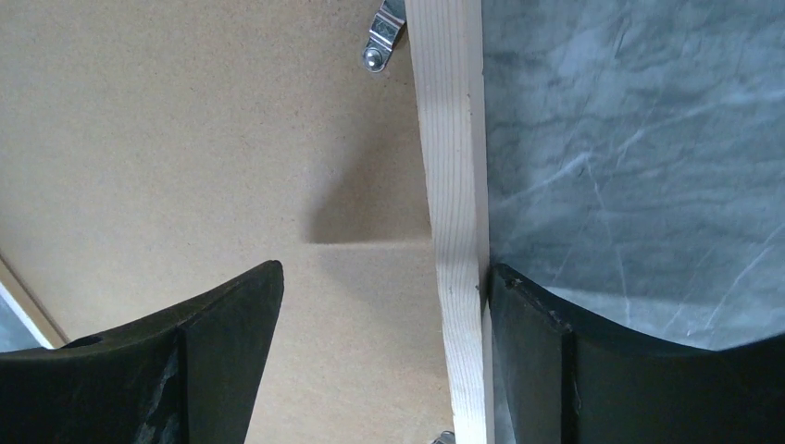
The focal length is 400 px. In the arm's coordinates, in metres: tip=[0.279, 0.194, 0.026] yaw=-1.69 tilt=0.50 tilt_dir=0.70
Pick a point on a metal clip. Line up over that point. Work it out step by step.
Metal clip: pixel (388, 23)
Spot straight below the gripper: (394, 255)
Error right in the image ≈ -0.001 m
Error up in the image ≈ 0.081 m
Image right, in the arm's axes = (cos(yaw), sin(yaw)) = (cos(-1.69), sin(-1.69)) = (-0.119, -0.993)
Image up, in the arm's axes = (-sin(yaw), cos(yaw)) = (0.993, -0.119)
Move = error right × image right + error up × image up = -0.001 × (-0.119, -0.993) + 0.081 × (0.993, -0.119) = (0.081, -0.009) m
Goal = tip + move = (0.279, 0.194) + (0.081, -0.009) = (0.360, 0.185) m
Length of the move = √(0.081² + (-0.009)²) = 0.081 m
Lined up before moving (within 0.02 m)? 0.081 ≥ 0.02, so no
